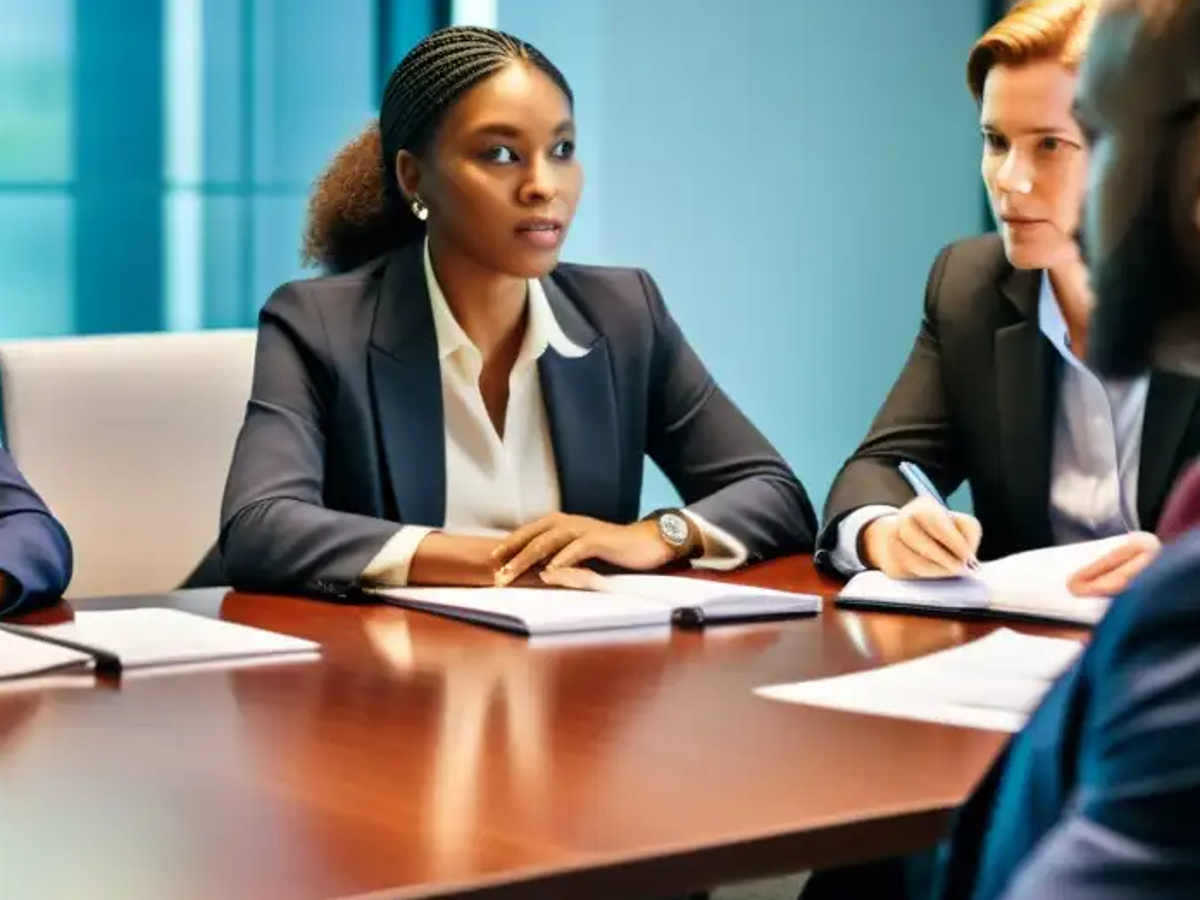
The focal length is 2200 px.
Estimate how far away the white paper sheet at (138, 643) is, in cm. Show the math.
Edge pixels: (0, 623), (319, 653)
Actual size ≈ 32.8 cm
Size in pixels = √((319 - 0)² + (653 - 623)²) = 320 px
Depth = focal length · actual size / size in pixels = 2200 · 32.8 / 320 = 225.5 cm
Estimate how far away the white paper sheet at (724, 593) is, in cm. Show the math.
Edge pixels: (602, 586), (822, 608)
Actual size ≈ 25.5 cm
Size in pixels = √((822 - 602)² + (608 - 586)²) = 221 px
Depth = focal length · actual size / size in pixels = 2200 · 25.5 / 221 = 253.8 cm
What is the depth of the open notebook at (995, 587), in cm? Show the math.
Edge pixels: (844, 584), (1118, 545)
Actual size ≈ 31.8 cm
Size in pixels = √((1118 - 844)² + (584 - 545)²) = 277 px
Depth = focal length · actual size / size in pixels = 2200 · 31.8 / 277 = 252.6 cm
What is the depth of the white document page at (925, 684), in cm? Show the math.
Edge pixels: (757, 694), (1081, 646)
Actual size ≈ 30.1 cm
Size in pixels = √((1081 - 757)² + (694 - 646)²) = 328 px
Depth = focal length · actual size / size in pixels = 2200 · 30.1 / 328 = 201.9 cm
